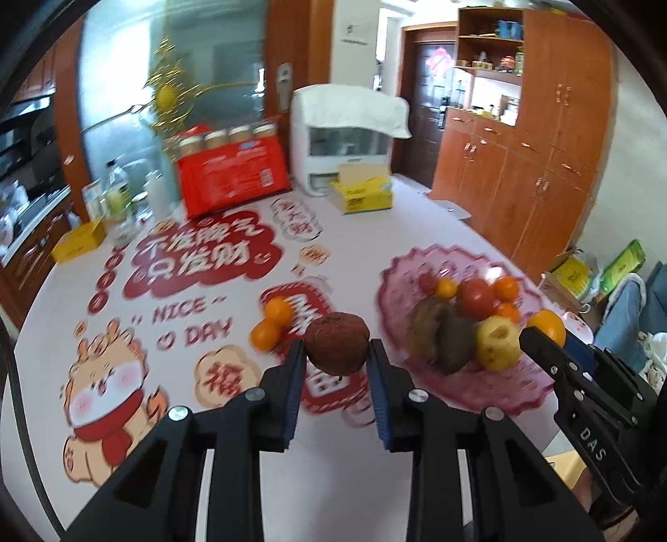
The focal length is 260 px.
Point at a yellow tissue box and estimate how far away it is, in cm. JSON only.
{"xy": [371, 194], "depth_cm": 57.1}
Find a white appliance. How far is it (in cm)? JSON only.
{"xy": [339, 123], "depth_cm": 50.4}
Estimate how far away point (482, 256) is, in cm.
36.7
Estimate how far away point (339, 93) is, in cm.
49.4
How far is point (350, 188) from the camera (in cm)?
56.9
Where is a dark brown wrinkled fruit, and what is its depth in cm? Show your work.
Location: (337, 339)
Edges: (303, 338), (367, 348)
Apparent size = √((367 − 303)² + (348 − 338)²) = 65 px
Actual size ≈ 2.9 cm
Distance = focal length × actual size / apparent size = 260 × 2.9 / 65 = 11.6 cm
